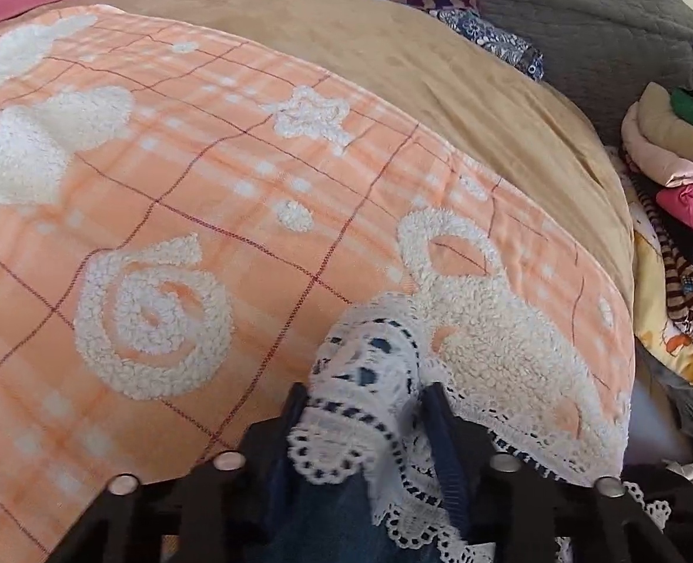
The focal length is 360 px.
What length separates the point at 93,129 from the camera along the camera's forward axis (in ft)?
0.497

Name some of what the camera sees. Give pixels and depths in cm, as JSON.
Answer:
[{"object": "orange checked blanket", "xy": [187, 197], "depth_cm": 15.2}, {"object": "wide tan bed cover", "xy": [423, 50], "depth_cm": 42.5}]

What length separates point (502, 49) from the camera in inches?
26.93

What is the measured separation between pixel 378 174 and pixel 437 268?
69mm

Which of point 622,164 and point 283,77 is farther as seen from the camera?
point 622,164

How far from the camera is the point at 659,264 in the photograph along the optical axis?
46.2 cm

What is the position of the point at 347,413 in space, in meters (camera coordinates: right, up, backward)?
(0.000, -0.035, -0.091)

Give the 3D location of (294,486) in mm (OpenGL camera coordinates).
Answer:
(-14, -52, -81)

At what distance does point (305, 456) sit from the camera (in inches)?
3.22

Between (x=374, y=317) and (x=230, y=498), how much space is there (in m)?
0.071

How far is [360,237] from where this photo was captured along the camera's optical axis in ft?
0.578

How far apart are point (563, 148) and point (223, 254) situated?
0.473m

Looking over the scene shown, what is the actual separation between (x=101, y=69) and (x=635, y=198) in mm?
870

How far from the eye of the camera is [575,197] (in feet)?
1.047

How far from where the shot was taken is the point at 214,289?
135 mm

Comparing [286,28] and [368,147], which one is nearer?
[368,147]

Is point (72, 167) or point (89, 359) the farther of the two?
point (72, 167)

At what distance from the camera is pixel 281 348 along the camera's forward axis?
0.433 ft
